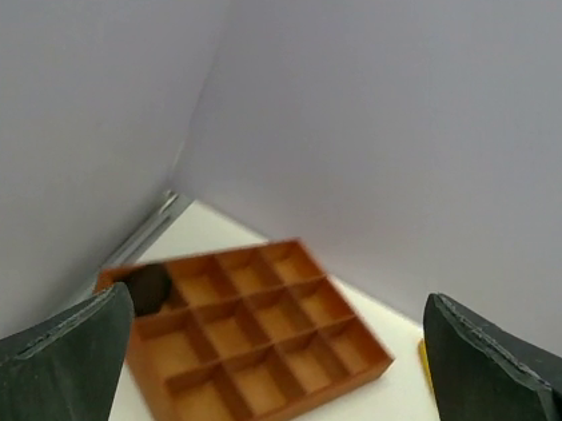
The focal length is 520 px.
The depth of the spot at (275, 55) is 77.0 cm.
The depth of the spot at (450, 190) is 79.1 cm.
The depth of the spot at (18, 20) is 35.5 cm.
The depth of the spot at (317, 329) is 73.8 cm.
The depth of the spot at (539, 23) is 64.9 cm.
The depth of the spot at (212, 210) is 93.2 cm.
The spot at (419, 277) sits 88.4 cm from the camera.
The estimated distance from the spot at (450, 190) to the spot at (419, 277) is 17.3 cm.
